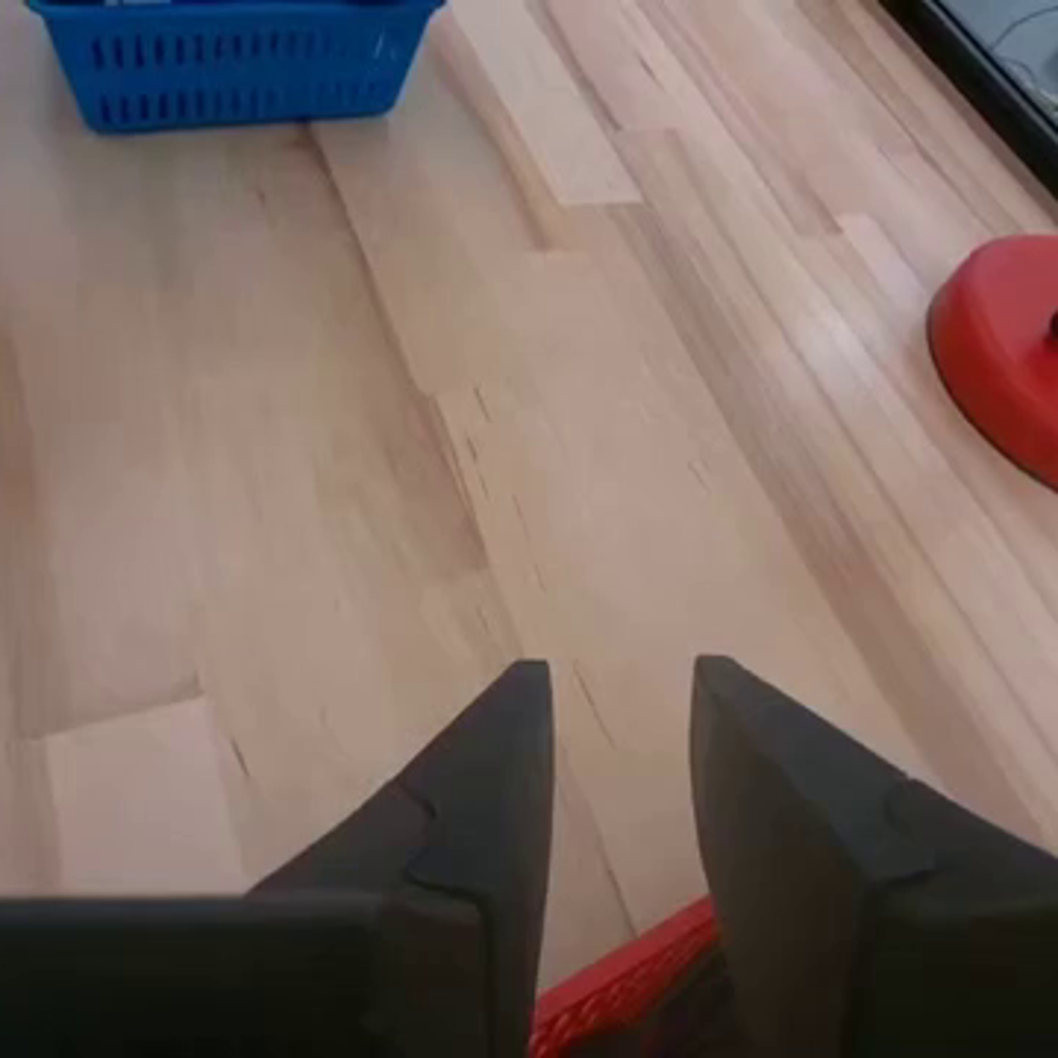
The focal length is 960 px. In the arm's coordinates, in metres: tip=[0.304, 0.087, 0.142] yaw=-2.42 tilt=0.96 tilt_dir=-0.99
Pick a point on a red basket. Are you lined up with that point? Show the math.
Red basket: at (609, 994)
Where the gripper would land if lowered straight down: (454, 950)
Gap right in the picture ≈ 0.026 m
Gap up in the picture ≈ -0.015 m
Picture right, in the arm's axes = (cos(yaw), sin(yaw)) = (cos(-2.42), sin(-2.42)) = (-0.751, -0.661)
Picture up, in the arm's axes = (-sin(yaw), cos(yaw)) = (0.661, -0.751)
Move = gap right * picture right + gap up * picture up = 0.026 * (-0.751, -0.661) + (-0.015) * (0.661, -0.751) = (-0.029, -0.006) m
Goal = tip + move = (0.304, 0.087) + (-0.029, -0.006) = (0.275, 0.081) m
Distance to move = sqrt((-0.029)^2 + (-0.006)^2) = 0.030 m
Lined up (within 0.02 m)? 0.030 >= 0.02, so no
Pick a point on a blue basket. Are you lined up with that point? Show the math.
Blue basket: at (198, 63)
Where the gripper would land if lowered straight down: (454, 950)
Gap right in the picture ≈ -0.116 m
Gap up in the picture ≈ 0.292 m
Picture right, in the arm's axes = (cos(yaw), sin(yaw)) = (cos(-2.42), sin(-2.42)) = (-0.751, -0.661)
Picture up, in the arm's axes = (-sin(yaw), cos(yaw)) = (0.661, -0.751)
Move = gap right * picture right + gap up * picture up = -0.116 * (-0.751, -0.661) + 0.292 * (0.661, -0.751) = (0.280, -0.143) m
Goal = tip + move = (0.304, 0.087) + (0.280, -0.143) = (0.584, -0.056) m
Distance to move = sqrt(0.280^2 + (-0.143)^2) = 0.314 m
Lined up (within 0.02 m)? 0.314 >= 0.02, so no
